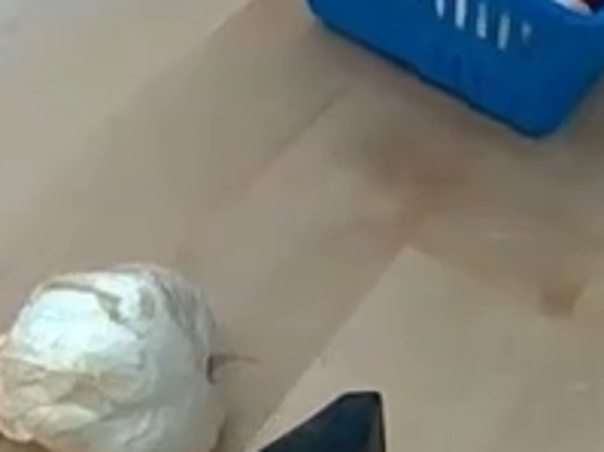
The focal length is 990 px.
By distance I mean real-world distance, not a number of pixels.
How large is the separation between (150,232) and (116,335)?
75 millimetres

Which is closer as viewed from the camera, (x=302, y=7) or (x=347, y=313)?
(x=347, y=313)

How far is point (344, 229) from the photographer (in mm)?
271

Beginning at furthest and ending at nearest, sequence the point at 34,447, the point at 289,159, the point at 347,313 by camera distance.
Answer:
1. the point at 289,159
2. the point at 347,313
3. the point at 34,447

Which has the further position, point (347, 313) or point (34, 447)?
point (347, 313)

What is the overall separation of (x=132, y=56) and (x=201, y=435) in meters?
0.142

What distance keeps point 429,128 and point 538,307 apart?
0.071m

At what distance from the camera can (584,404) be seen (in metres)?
0.235

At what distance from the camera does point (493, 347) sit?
246mm

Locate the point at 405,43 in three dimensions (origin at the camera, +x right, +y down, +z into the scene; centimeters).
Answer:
(3.2, -5.5, 30.1)

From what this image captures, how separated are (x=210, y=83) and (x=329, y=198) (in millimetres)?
57

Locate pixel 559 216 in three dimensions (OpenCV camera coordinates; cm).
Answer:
(7.4, -0.3, 27.5)

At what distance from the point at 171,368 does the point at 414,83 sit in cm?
14.5

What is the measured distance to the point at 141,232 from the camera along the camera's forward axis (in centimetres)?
26.9

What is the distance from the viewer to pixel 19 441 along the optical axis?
22.8cm

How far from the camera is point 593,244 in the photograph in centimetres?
26.8

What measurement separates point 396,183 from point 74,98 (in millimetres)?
96

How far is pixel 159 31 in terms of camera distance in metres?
0.321

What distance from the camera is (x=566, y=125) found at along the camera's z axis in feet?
0.983

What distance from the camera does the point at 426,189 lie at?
0.921 feet

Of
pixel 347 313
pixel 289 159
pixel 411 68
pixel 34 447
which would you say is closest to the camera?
pixel 34 447

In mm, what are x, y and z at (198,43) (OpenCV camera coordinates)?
(-30, -56, 318)

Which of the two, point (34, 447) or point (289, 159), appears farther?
point (289, 159)
